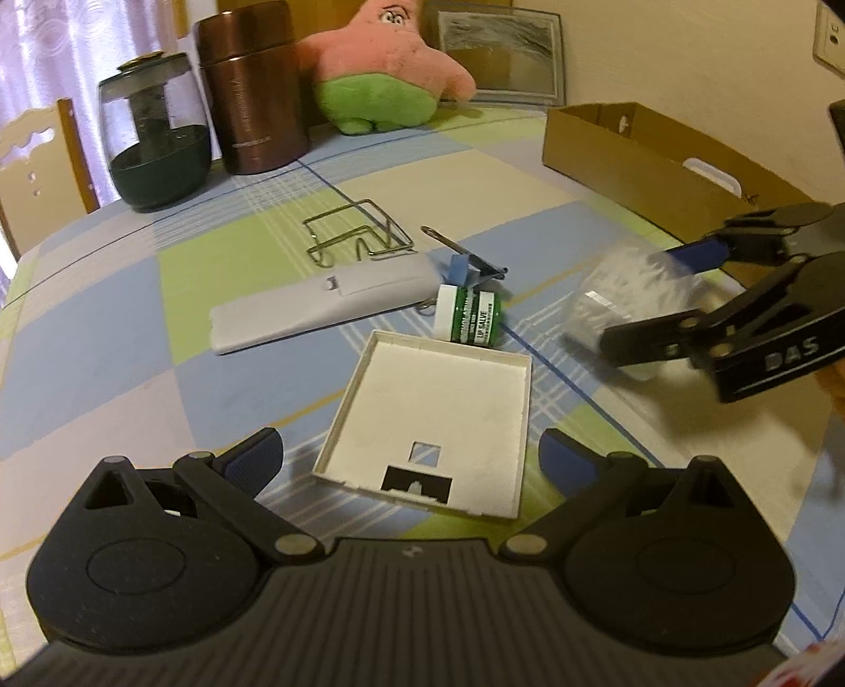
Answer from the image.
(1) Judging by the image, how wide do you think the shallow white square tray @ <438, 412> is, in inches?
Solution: 3.5
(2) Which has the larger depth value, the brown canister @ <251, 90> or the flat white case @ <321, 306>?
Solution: brown canister
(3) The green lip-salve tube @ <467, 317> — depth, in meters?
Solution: 0.195
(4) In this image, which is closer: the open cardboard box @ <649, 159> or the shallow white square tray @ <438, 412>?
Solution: shallow white square tray
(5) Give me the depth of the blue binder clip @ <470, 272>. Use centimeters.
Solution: 21.3
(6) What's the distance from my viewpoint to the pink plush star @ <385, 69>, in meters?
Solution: 0.368
